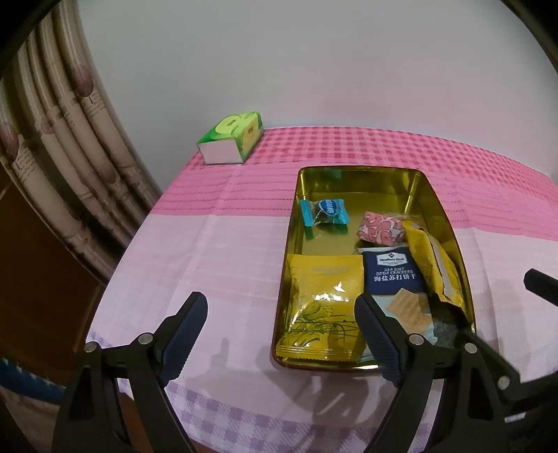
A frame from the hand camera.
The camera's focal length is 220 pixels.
Camera-to-pink wrapped sweet at (380,230) range?
20.9 centimetres
checking depth order, the navy sea-salt cracker packet at (394,275) or the green tissue box at (230,138) nearer the camera?
the navy sea-salt cracker packet
Distance of the point at (302,364) from camera < 20 centimetres?
yes
Depth to the point at (423,149), please.
35.1 centimetres
Now determine: the point at (299,107) or the blue candy at (324,213), which is farther from the camera?
the point at (299,107)
I'm trying to figure out how much farther back the gold tin tray at (352,192) is than the crumpled yellow packet at (432,265). Any idea?
15.5 centimetres
How far does the point at (371,152) lie from the point of view of this shot?
36.1 centimetres
